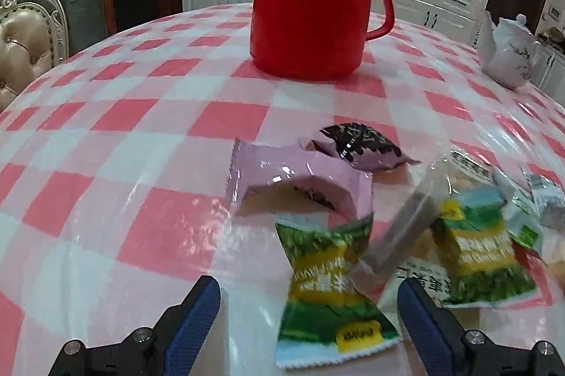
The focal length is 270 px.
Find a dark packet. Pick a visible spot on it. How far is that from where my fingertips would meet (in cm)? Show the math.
Where the fingertips would meet: at (307, 275), depth ≈ 13.1 cm
Dark packet: at (361, 147), depth ≈ 17.3 cm
Forward = object depth - fingertip depth = 17.3 - 13.1 = 4.2 cm
Right of the fingertips ≈ 3.5 cm
Down from the fingertips ≈ -7.2 cm
Distance = √(forward² + right² + down²) = √(4.2² + 3.5² + (-7.2)²) = 9.0 cm
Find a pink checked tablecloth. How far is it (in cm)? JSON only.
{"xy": [90, 176], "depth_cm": 15.5}
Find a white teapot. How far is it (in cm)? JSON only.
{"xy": [510, 53], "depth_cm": 35.3}
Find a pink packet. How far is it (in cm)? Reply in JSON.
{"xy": [299, 184], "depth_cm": 14.8}
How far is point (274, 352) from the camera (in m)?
0.10
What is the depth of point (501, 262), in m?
0.10
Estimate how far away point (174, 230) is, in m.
0.14
